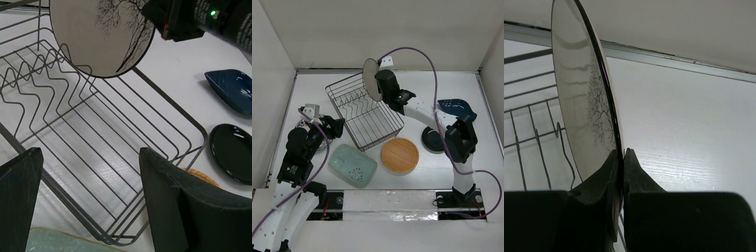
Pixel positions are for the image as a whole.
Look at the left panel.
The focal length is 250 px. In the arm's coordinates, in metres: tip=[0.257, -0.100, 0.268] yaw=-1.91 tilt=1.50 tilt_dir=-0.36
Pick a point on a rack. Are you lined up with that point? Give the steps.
Rack: at (72, 127)
Spot straight below the gripper: (43, 232)
Gap right in the image ≈ 0.031 m
Gap up in the image ≈ 0.185 m
Image right, in the arm's axes = (cos(yaw), sin(yaw)) = (cos(-1.91), sin(-1.91)) = (-0.333, -0.943)
Image up, in the arm's axes = (-sin(yaw), cos(yaw)) = (0.943, -0.333)
Move = gap right × image right + gap up × image up = 0.031 × (-0.333, -0.943) + 0.185 × (0.943, -0.333) = (0.164, -0.091) m
Target = tip + move = (0.257, -0.100) + (0.164, -0.091) = (0.421, -0.191) m
Length of the move = √(0.164² + (-0.091)²) = 0.188 m
Lined up (within 0.02 m)? 0.188 ≥ 0.02, so no
